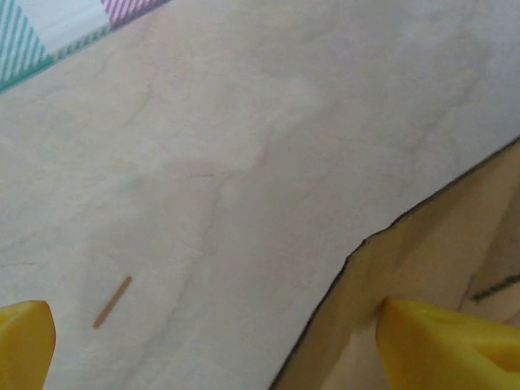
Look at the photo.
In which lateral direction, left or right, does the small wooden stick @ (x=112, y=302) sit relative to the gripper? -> left
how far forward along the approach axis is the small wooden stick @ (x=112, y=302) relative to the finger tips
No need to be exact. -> 13 centimeters
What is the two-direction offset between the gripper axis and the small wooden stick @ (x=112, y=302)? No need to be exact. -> left 7 centimeters, then down 12 centimeters
